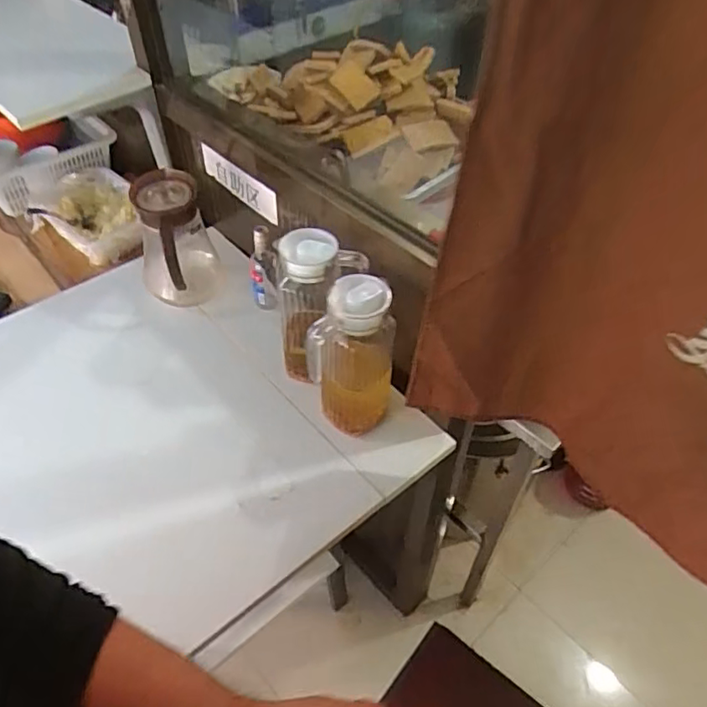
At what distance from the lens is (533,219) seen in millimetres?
506

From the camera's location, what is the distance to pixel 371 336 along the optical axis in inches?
27.62

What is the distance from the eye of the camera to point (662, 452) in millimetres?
569

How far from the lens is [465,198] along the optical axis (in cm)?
49.0

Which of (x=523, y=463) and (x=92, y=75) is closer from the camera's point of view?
(x=92, y=75)

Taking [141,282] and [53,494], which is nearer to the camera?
[53,494]

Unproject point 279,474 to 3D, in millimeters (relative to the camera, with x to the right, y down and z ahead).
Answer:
(-101, 165, 790)

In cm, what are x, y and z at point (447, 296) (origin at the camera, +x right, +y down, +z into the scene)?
(9.3, -5.7, 57.3)

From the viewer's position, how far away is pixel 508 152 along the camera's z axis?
0.46 metres

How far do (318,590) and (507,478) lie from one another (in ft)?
2.04

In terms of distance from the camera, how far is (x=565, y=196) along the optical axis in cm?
48.8

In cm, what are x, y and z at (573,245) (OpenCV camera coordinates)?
(19.4, -9.5, 51.3)

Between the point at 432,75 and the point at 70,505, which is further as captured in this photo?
the point at 432,75

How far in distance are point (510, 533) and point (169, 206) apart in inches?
48.21

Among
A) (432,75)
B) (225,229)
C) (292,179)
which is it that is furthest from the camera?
(225,229)

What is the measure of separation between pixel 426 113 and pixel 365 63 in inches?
4.79

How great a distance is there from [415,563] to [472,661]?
0.810 ft

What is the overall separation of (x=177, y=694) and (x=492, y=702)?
1.12 meters

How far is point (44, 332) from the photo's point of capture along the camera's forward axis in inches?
37.53

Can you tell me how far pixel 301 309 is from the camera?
87.7 cm

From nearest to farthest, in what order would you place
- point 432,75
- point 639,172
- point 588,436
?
1. point 639,172
2. point 588,436
3. point 432,75

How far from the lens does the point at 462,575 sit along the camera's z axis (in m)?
1.52

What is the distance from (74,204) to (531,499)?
1.35 meters
